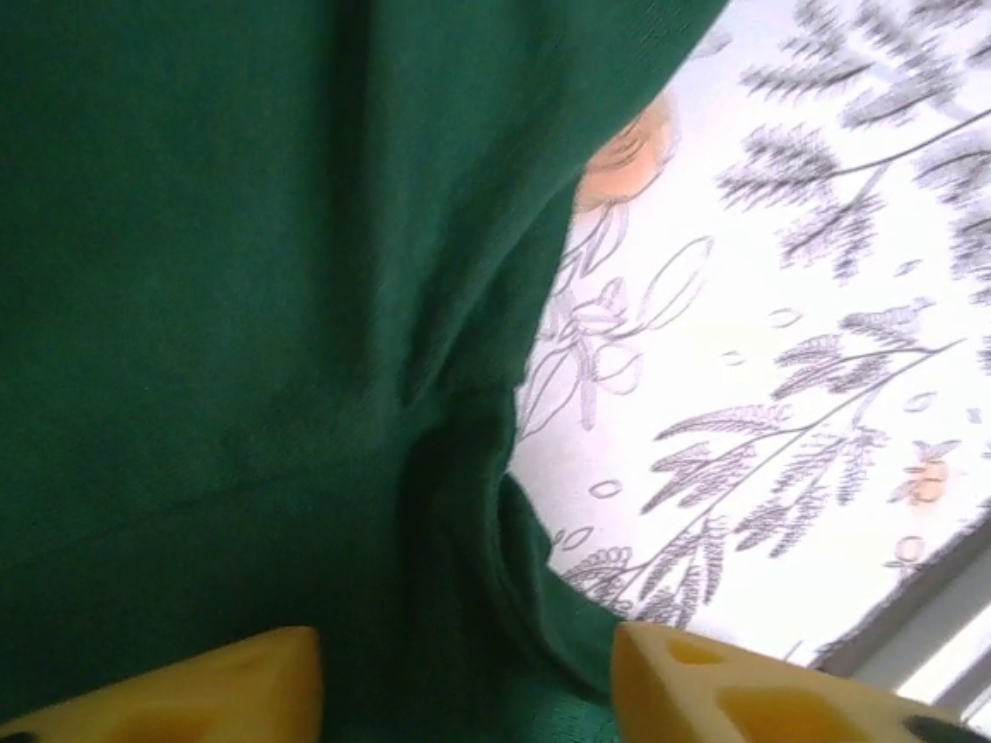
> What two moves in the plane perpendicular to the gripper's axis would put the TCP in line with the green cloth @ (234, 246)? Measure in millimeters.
35 mm to the left / 51 mm up.
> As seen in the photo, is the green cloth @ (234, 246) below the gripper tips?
No.
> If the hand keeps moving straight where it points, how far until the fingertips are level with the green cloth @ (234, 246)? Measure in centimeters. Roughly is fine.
Approximately 3 cm.
